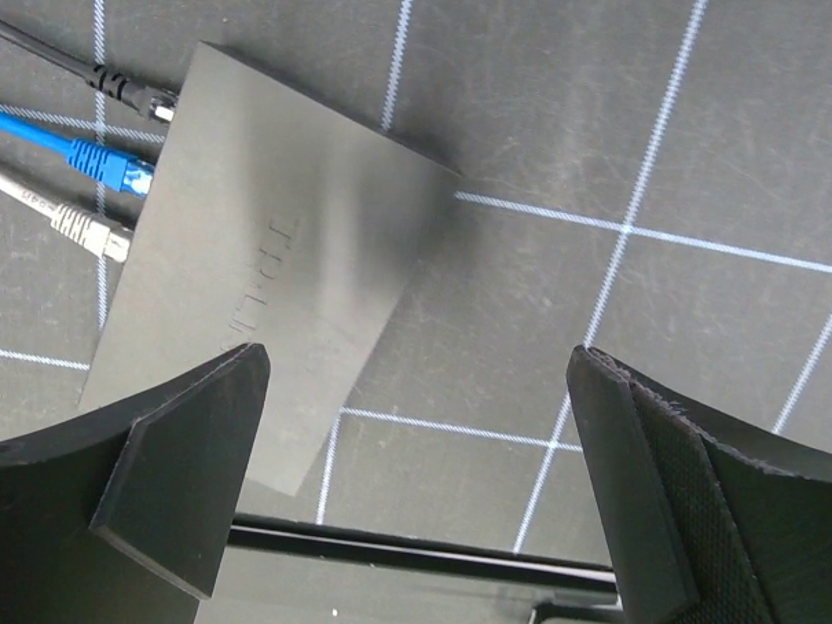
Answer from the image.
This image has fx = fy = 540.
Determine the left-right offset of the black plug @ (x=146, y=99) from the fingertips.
9.7 cm to the left or so.
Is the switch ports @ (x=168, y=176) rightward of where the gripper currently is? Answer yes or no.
no
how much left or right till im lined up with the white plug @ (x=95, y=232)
From here, 12.4 cm to the left.
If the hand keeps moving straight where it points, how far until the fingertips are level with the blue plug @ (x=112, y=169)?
7.9 cm in the pointing direction.
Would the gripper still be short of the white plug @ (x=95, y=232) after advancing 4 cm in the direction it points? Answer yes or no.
yes
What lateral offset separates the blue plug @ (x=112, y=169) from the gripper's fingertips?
That's 11.3 cm to the left.
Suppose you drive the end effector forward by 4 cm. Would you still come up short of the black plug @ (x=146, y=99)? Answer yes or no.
yes
